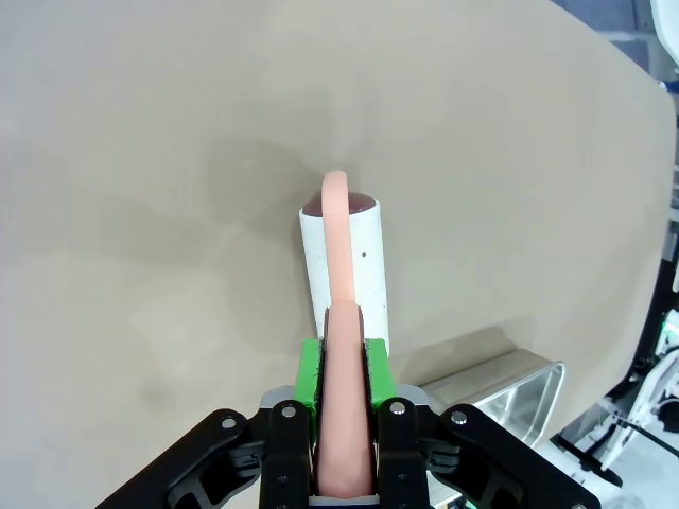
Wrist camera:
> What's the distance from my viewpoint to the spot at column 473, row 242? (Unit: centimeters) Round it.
About 30 cm from the camera.
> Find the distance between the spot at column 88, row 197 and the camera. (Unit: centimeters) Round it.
Around 17 cm.
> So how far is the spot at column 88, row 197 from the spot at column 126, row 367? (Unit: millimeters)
About 103 mm apart.
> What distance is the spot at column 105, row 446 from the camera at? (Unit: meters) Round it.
Roughly 0.21 m from the viewpoint.
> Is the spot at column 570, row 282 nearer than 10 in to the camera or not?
no
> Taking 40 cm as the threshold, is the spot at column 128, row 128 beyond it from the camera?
no
